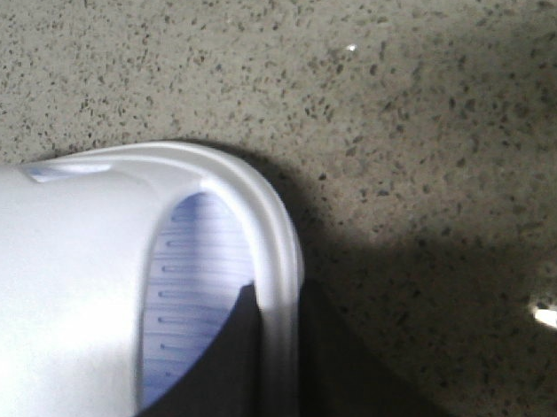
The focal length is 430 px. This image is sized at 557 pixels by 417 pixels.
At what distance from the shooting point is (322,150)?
0.449ft

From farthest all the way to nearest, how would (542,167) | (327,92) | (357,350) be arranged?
(327,92)
(542,167)
(357,350)

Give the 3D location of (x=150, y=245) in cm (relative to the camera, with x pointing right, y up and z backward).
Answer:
(-3.7, -1.1, -12.7)

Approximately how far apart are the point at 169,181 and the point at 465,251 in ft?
0.287

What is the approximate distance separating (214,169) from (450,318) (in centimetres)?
7.9

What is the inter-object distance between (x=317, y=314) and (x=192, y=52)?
0.357 feet

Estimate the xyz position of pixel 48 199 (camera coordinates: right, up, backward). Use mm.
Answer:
(-76, 3, -146)

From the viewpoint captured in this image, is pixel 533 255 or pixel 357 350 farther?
pixel 533 255

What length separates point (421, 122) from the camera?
0.410ft

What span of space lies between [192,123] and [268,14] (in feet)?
0.151

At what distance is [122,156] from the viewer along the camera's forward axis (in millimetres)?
152

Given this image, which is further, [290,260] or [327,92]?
[327,92]

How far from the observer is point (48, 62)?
188mm

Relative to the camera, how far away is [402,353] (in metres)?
0.079

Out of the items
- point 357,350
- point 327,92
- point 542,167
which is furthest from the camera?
point 327,92

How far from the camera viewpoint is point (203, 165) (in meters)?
0.133

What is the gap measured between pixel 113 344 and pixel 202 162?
58mm

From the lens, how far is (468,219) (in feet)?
0.391

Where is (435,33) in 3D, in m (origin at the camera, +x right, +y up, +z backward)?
(0.045, 0.051, -0.124)

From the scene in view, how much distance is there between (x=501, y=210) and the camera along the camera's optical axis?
11.6cm

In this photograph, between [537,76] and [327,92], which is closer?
[537,76]

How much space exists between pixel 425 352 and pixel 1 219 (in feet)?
0.468

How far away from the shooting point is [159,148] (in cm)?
15.1
